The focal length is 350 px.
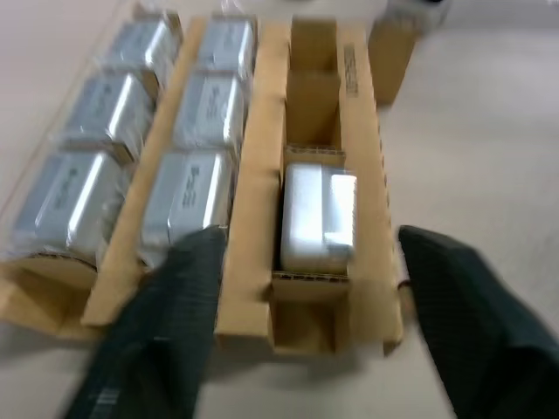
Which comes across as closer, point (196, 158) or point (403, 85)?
point (196, 158)

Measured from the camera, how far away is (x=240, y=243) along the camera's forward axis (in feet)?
0.392

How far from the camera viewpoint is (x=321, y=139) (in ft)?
0.601

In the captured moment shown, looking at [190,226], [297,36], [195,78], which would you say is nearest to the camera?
[190,226]

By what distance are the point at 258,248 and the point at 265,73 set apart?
0.325 ft

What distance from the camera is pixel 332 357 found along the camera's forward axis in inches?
5.06

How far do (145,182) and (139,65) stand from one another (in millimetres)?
66

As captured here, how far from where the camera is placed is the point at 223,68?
6.23 inches

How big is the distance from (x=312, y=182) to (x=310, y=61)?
106 mm

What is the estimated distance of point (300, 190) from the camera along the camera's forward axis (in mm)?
123

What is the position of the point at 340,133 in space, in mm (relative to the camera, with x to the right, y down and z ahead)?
(27, -35, 154)

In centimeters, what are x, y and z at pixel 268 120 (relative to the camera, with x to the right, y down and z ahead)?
(-0.5, -4.0, 15.4)

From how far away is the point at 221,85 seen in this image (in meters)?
0.151

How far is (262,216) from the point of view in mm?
125

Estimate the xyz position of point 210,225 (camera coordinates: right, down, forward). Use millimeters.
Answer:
(-22, 4, 110)

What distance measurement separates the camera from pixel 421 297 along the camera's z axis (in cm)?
8.8

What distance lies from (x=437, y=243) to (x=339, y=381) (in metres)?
0.071

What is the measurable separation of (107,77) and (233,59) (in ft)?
0.192

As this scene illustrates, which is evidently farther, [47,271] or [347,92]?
[347,92]

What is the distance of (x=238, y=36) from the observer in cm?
17.4

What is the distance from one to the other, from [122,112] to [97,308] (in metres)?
0.083

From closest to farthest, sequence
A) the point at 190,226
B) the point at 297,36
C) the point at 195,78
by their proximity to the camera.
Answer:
the point at 190,226 → the point at 195,78 → the point at 297,36

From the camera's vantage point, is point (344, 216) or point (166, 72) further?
point (166, 72)
